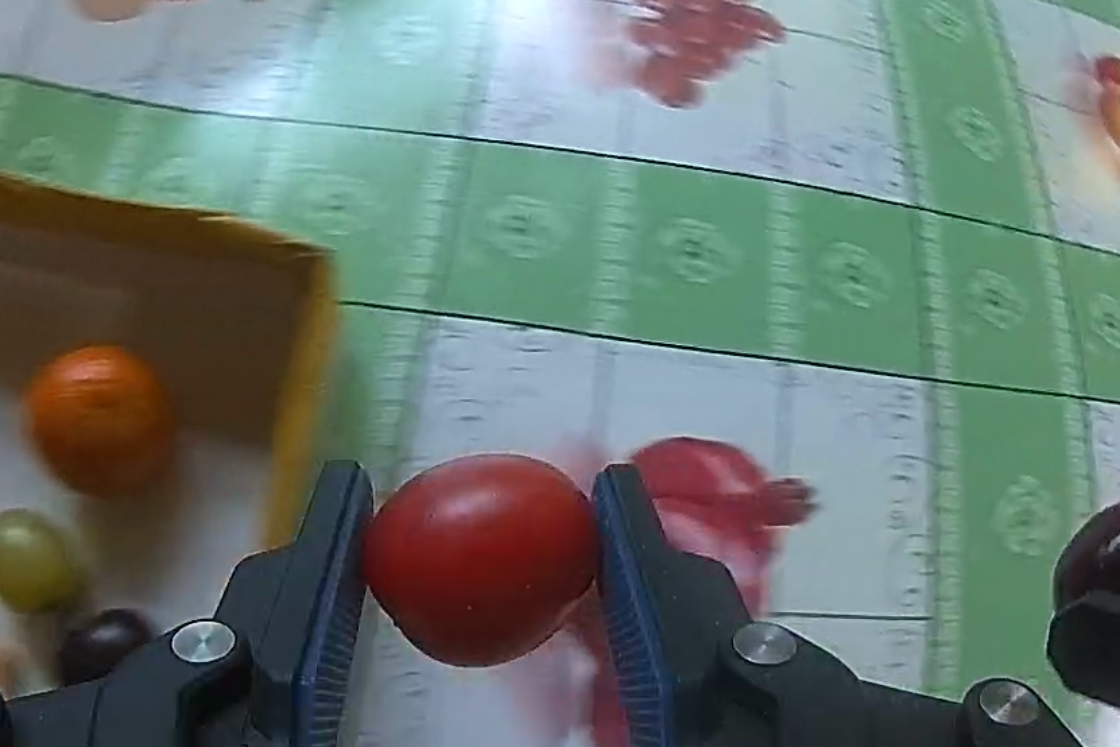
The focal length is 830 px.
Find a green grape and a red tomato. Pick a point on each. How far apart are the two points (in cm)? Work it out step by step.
Green grape: pixel (34, 571), depth ≈ 16.5 cm
Red tomato: pixel (484, 546), depth ≈ 10.3 cm
Difference in the image plane ≈ 10.8 cm
Depth difference = 16.5 − 10.3 = 6.2 cm
Distance = √(difference in the image plane² + depth difference²) = √(10.8² + 6.2²) = 12.5 cm
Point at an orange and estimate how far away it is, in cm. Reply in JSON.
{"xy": [95, 407], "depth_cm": 17.2}
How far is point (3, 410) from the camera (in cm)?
19.9
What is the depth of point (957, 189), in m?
0.244
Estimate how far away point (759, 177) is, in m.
0.242
